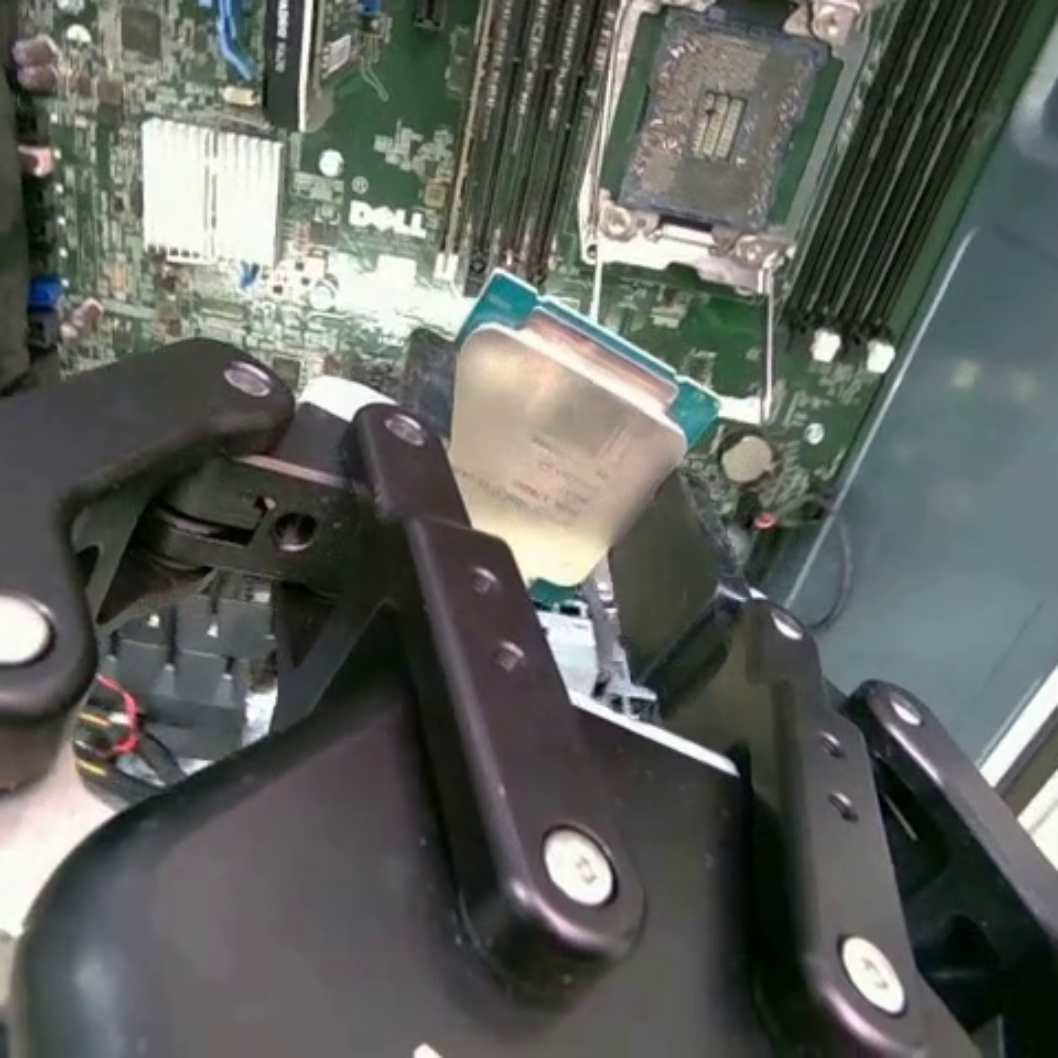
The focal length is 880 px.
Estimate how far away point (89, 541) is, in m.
0.08
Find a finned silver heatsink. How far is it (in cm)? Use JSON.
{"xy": [212, 186], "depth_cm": 28.5}
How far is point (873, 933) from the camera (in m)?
0.07
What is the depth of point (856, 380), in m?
0.33
